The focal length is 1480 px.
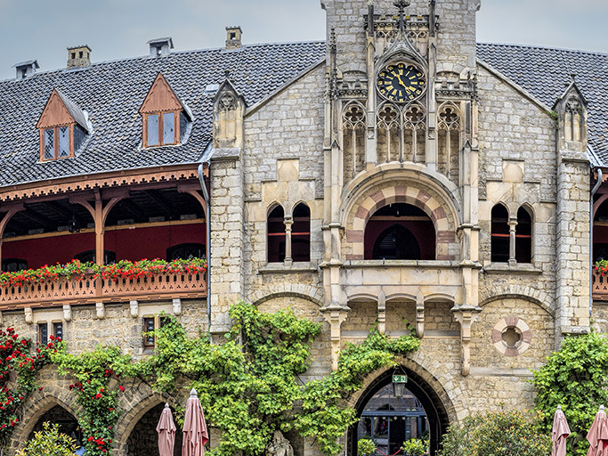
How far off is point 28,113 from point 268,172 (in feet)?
30.4

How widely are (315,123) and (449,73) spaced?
3.36m

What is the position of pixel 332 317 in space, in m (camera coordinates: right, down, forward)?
(0.65, 2.03, 33.74)

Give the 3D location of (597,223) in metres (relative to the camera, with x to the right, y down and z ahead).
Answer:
(7.61, -0.10, 38.15)

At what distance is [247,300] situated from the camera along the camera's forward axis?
34.4 m

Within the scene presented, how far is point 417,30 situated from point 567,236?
19.6 feet

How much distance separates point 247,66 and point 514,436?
68.4 ft

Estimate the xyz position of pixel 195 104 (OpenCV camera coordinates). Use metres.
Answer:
(-2.81, -3.21, 38.78)

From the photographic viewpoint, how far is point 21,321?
36507mm

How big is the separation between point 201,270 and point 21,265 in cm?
741

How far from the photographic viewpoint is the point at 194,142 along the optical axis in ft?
119

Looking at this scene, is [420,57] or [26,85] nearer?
[420,57]

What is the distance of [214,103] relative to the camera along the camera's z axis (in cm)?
3628

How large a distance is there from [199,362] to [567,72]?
1387 cm

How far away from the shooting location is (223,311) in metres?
34.3

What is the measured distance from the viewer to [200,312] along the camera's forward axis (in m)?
34.9

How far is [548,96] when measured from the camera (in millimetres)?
39087

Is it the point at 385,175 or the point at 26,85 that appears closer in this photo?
the point at 385,175

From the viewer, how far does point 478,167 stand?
34213mm

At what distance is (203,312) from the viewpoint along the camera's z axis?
34.8m
